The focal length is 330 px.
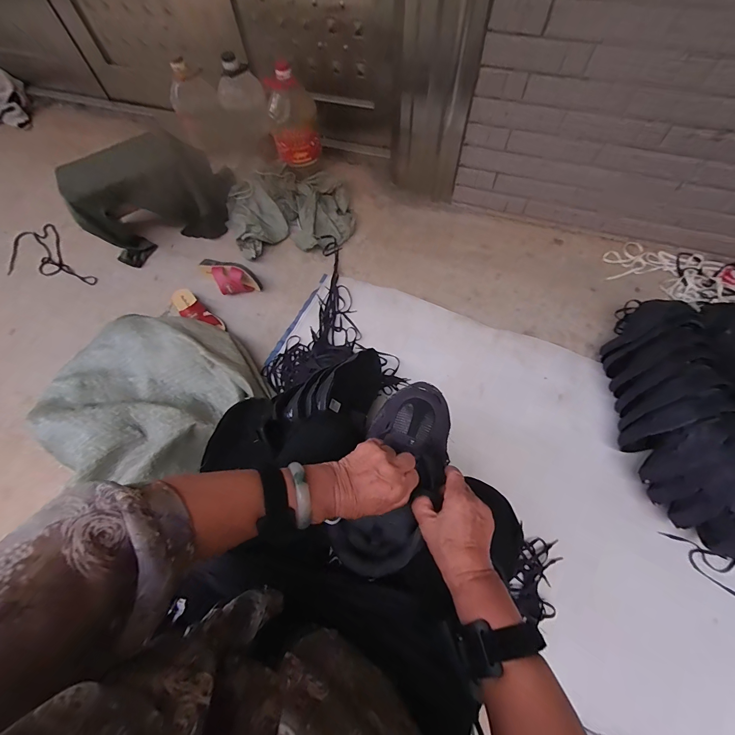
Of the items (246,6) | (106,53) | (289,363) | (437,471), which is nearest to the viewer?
(437,471)

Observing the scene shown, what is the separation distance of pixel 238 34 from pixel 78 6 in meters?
0.716

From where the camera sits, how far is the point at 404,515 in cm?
40.4

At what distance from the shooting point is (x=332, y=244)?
1119 mm

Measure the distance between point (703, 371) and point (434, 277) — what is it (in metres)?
0.694

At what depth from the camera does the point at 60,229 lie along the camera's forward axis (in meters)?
1.256

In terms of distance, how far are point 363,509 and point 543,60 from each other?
109.7 cm

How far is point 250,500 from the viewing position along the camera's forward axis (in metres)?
0.312

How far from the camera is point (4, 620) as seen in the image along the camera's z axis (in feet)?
0.586

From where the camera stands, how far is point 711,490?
2.361 ft

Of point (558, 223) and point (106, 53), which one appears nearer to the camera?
point (558, 223)

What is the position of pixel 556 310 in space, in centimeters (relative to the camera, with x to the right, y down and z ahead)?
(56.8, -17.3, 100.7)

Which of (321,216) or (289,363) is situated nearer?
(289,363)

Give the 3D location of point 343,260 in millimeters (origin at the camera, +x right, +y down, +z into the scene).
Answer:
(-80, -354, 1108)

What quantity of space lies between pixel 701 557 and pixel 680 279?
0.798 m

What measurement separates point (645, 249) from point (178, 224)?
1.587 m

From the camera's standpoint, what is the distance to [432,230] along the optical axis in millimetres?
1131

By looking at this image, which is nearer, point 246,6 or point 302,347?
point 302,347

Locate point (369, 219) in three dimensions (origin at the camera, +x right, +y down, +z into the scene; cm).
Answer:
(0.8, -51.0, 115.3)

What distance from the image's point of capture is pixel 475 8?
2.537ft

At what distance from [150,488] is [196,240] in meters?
1.123

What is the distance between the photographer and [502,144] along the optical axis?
3.275 ft

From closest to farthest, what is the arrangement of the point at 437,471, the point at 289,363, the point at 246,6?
1. the point at 437,471
2. the point at 289,363
3. the point at 246,6
